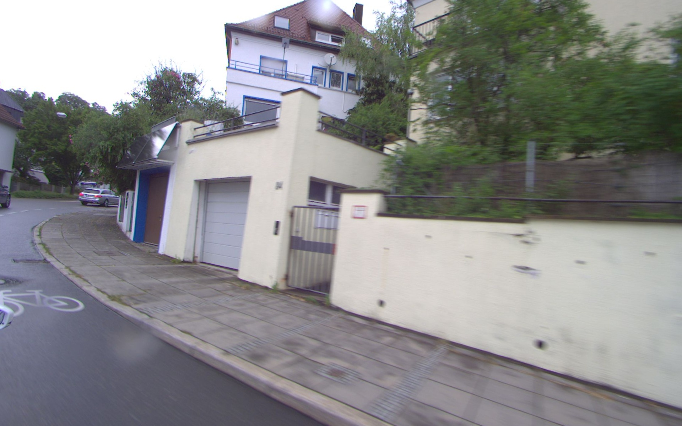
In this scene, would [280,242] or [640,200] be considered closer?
[640,200]

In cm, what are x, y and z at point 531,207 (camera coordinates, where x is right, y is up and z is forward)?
(248, 19, 461)

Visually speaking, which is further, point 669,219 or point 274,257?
point 274,257

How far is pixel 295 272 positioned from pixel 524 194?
4057 mm

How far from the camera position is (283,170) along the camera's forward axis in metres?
6.75

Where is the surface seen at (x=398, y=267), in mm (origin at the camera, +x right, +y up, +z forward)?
(811, -641, 5133)

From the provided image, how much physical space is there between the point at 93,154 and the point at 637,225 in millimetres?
14159

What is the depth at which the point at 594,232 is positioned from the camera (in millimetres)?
4001

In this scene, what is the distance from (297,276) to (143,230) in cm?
759

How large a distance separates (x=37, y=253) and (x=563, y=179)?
1035 cm

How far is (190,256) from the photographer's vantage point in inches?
346

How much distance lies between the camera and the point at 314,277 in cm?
715

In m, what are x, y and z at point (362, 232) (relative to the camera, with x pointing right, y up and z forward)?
(0.32, -0.15, 5.54)

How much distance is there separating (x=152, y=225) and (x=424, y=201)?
9.61 metres

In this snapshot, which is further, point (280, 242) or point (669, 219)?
point (280, 242)

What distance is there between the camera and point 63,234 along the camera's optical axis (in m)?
11.3

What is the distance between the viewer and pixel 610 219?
419 centimetres

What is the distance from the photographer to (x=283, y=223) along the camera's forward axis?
656 cm

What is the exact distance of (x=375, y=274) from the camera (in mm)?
5308

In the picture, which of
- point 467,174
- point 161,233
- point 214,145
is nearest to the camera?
point 467,174

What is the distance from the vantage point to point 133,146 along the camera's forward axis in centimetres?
1239

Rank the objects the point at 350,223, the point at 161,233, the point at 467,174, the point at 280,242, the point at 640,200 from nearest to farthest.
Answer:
1. the point at 640,200
2. the point at 467,174
3. the point at 350,223
4. the point at 280,242
5. the point at 161,233

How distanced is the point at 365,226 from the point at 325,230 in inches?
76.4
